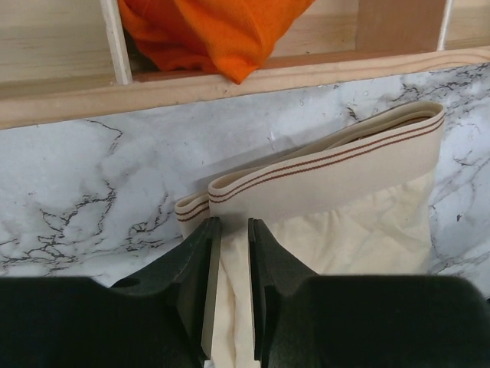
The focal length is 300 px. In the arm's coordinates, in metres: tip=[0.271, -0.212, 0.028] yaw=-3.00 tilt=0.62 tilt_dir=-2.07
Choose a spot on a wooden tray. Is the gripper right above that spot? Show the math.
Wooden tray: pixel (66, 67)
Spot straight below the gripper: (232, 223)
Offset right in the image: about -0.059 m
Offset up in the image: about 0.073 m
Image right, in the arm's axes = (cos(yaw), sin(yaw)) = (cos(-3.00), sin(-3.00)) = (-0.990, -0.141)
Image up, in the arm's axes = (-sin(yaw), cos(yaw)) = (0.141, -0.990)
Move = offset right * image right + offset up * image up = -0.059 * (-0.990, -0.141) + 0.073 * (0.141, -0.990) = (0.069, -0.064) m
Target = tip + move = (0.271, -0.212) + (0.069, -0.064) = (0.340, -0.276) m
Length of the move = sqrt(0.069^2 + (-0.064)^2) = 0.094 m
Lined up (within 0.02 m)? 0.094 >= 0.02, so no
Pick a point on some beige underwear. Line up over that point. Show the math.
Beige underwear: pixel (342, 201)
Spot straight below the gripper: (232, 223)
Offset right in the image: about 0.064 m
Offset up in the image: about 0.003 m
Image right, in the arm's axes = (cos(yaw), sin(yaw)) = (cos(-3.00), sin(-3.00)) = (-0.990, -0.141)
Image up, in the arm's axes = (-sin(yaw), cos(yaw)) = (0.141, -0.990)
Move = offset right * image right + offset up * image up = 0.064 * (-0.990, -0.141) + 0.003 * (0.141, -0.990) = (-0.063, -0.012) m
Target = tip + move = (0.271, -0.212) + (-0.063, -0.012) = (0.208, -0.224) m
Length of the move = sqrt((-0.063)^2 + (-0.012)^2) = 0.064 m
Lined up to begin with (within 0.02 m)? 0.064 >= 0.02, so no
